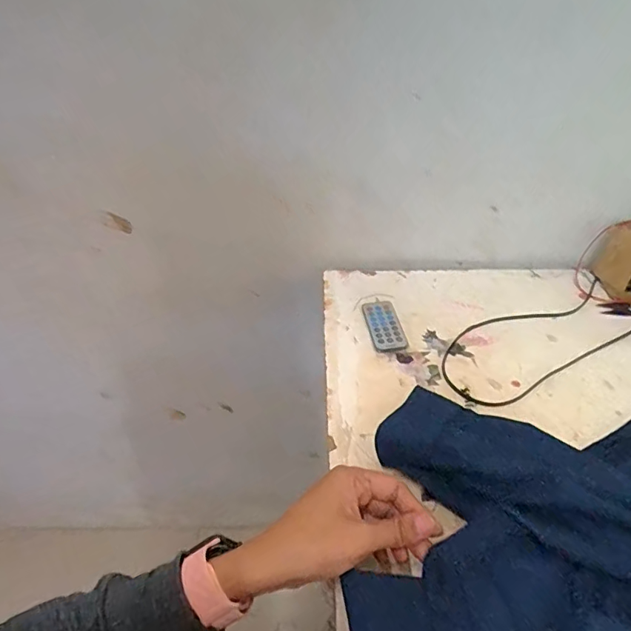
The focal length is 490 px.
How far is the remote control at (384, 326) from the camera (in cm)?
61.0
